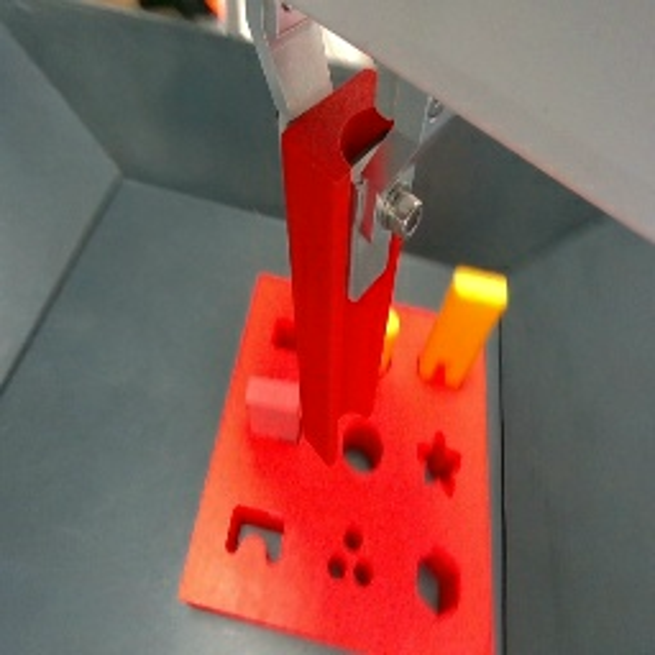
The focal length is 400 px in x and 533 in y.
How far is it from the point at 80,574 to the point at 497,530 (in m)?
0.37

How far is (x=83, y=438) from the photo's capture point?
380mm

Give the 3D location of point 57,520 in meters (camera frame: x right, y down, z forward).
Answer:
(-0.232, 0.128, 0.349)

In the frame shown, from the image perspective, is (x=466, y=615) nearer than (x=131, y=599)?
Yes

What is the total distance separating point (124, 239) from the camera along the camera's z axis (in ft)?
1.57

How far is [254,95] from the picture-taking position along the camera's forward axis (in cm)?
42.7

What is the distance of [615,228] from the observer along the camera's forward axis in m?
0.39

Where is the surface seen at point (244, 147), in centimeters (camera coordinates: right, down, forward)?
(-8.8, -15.7, 46.2)

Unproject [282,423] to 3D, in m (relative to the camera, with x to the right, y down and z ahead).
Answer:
(-0.029, 0.057, 0.315)

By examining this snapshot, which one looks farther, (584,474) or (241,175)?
(241,175)

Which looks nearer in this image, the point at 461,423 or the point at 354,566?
the point at 354,566

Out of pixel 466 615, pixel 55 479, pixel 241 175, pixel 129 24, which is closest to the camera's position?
pixel 466 615

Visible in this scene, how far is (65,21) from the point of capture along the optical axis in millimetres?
422

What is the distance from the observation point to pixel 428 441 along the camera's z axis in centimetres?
34.7

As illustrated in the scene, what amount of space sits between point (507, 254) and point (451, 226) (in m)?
0.07

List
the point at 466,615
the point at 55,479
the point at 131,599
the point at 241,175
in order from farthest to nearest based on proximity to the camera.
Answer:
the point at 241,175 → the point at 55,479 → the point at 131,599 → the point at 466,615

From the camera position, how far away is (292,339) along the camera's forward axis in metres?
0.41

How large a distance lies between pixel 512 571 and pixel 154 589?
1.003 ft

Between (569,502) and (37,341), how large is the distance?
1.724 feet

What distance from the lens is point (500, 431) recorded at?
40.7cm

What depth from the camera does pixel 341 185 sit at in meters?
0.13

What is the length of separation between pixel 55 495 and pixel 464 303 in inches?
14.76

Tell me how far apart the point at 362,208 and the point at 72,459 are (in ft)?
1.19
